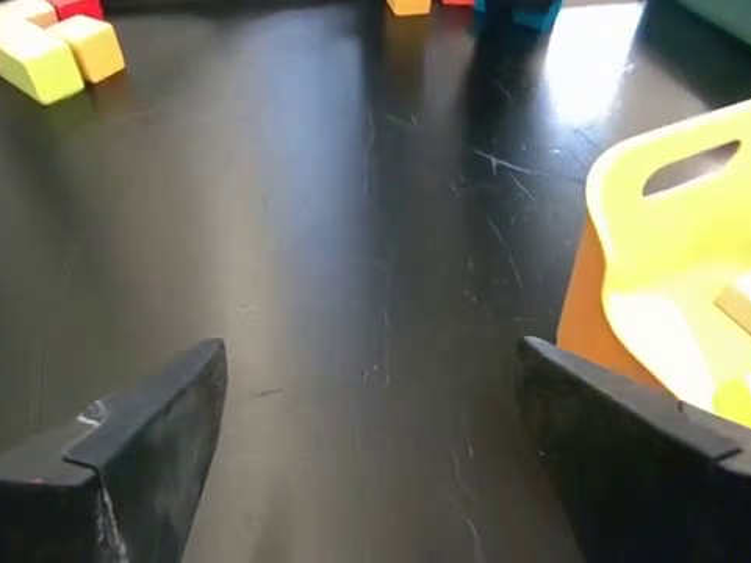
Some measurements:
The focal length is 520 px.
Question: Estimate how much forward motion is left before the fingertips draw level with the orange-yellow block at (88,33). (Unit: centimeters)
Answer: 26.8 cm forward.

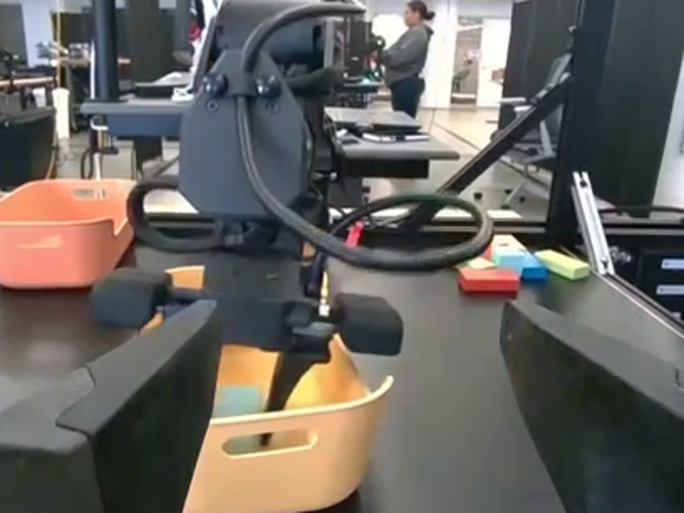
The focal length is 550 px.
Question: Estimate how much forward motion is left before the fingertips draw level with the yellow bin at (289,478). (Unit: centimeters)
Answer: 12.2 cm forward.

